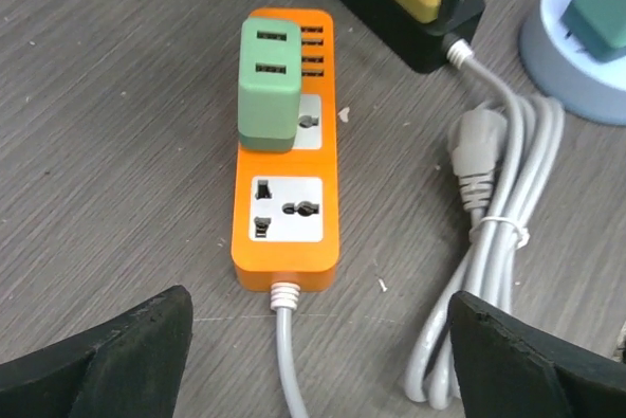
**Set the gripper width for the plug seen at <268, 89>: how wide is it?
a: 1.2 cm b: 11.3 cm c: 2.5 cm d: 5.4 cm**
c

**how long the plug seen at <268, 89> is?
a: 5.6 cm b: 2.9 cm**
a

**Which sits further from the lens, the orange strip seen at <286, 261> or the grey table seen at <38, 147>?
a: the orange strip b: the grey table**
b

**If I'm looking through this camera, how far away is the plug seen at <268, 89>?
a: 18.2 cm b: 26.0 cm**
a

